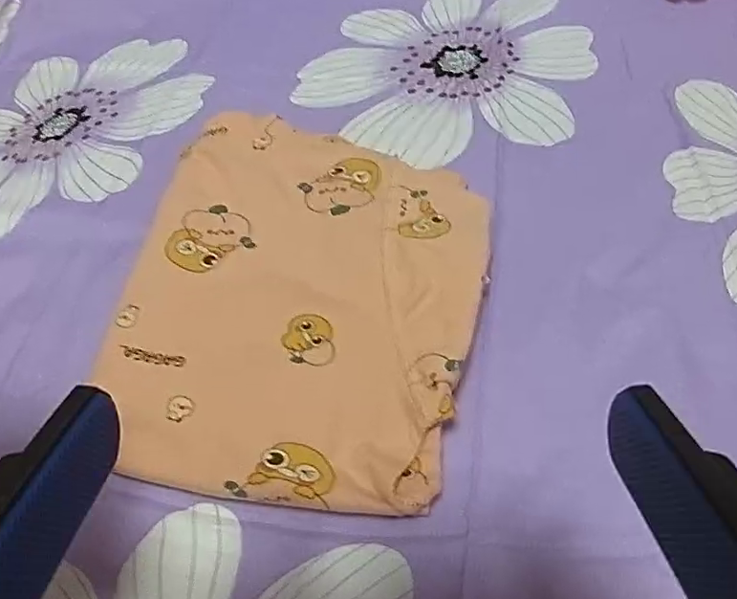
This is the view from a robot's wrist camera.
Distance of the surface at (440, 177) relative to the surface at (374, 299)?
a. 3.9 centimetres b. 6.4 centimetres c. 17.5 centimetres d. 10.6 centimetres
d. 10.6 centimetres
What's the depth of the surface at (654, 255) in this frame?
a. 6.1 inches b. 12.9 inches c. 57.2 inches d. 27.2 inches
b. 12.9 inches
